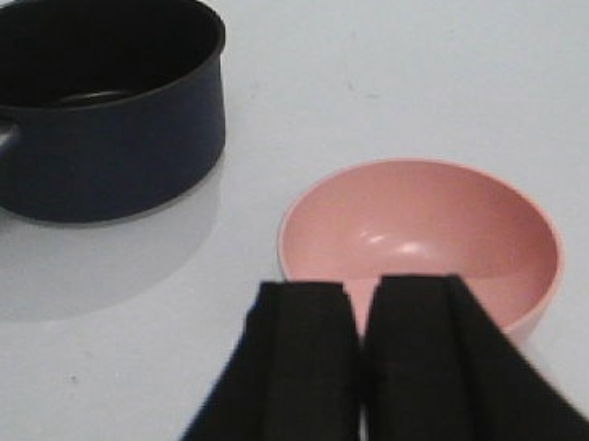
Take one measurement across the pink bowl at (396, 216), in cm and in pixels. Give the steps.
Actual size ≈ 13.3 cm
Edges: (279, 235), (561, 258)
Size in pixels = √((561 - 279)² + (258 - 235)²) = 283 px
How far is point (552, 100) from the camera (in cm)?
60.0
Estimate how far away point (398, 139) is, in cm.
55.3
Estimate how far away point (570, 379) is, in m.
0.377
